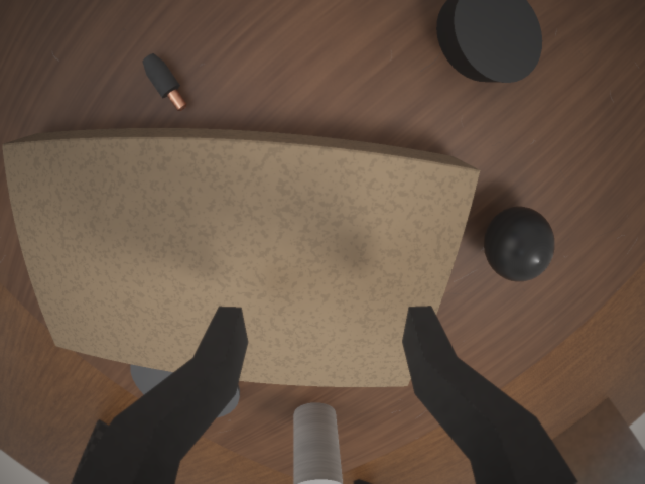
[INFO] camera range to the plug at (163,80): 0.129 meters
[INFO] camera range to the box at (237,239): 0.143 meters
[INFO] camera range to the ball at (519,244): 0.147 meters
